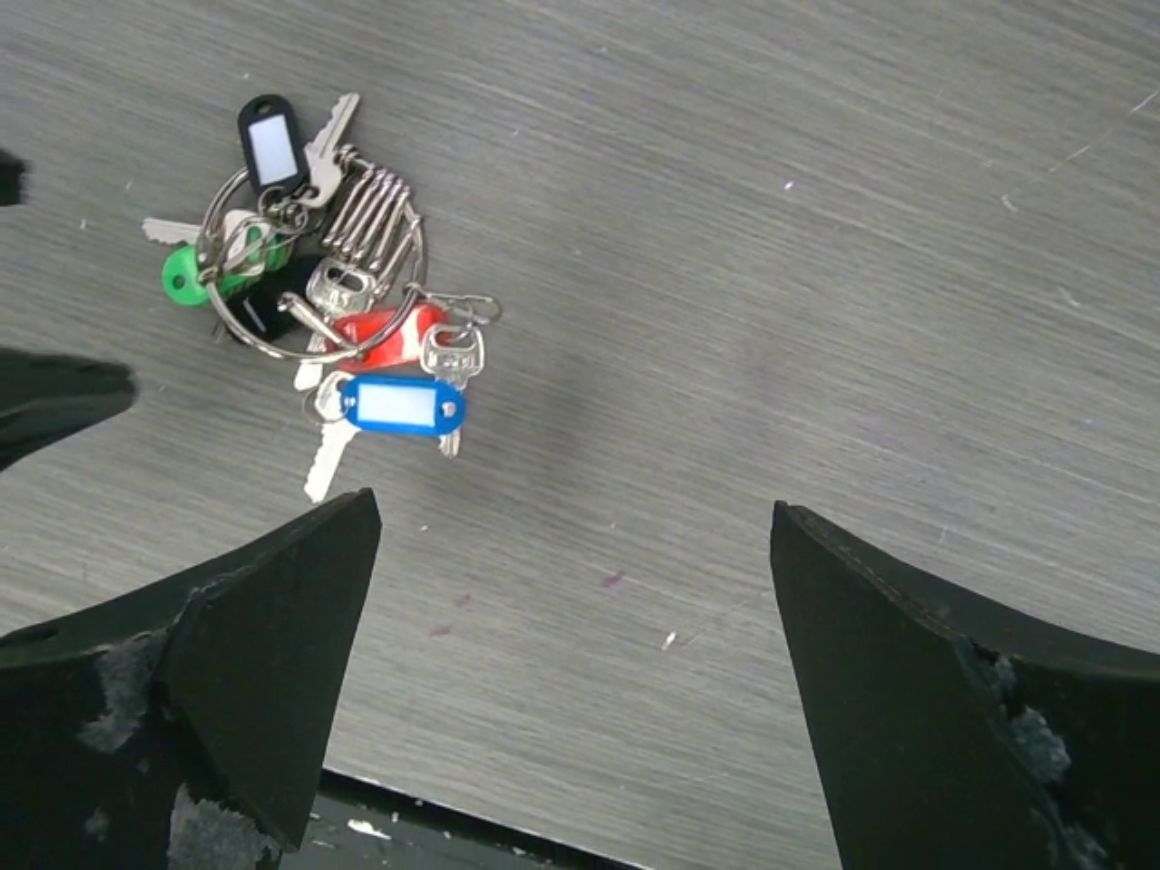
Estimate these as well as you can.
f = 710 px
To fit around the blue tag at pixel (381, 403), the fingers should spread 2.1 cm.
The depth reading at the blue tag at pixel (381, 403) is 27.7 cm.
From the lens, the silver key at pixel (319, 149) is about 26.8 cm away.
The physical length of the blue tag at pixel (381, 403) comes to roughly 4.8 cm.
